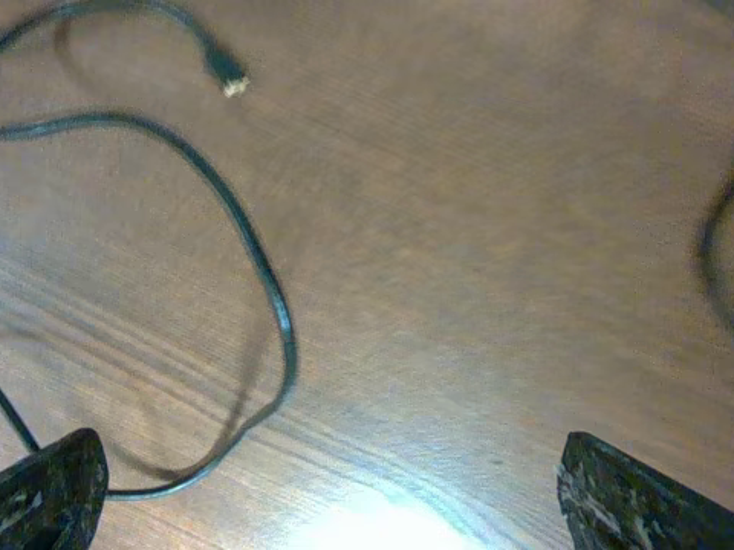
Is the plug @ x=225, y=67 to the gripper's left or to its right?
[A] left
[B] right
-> A
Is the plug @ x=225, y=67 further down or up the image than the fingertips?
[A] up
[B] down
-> A
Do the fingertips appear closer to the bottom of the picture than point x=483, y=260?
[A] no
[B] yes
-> B
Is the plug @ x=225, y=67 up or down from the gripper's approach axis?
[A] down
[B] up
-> B
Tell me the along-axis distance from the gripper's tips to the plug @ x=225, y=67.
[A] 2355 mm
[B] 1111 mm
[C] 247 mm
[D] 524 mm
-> C
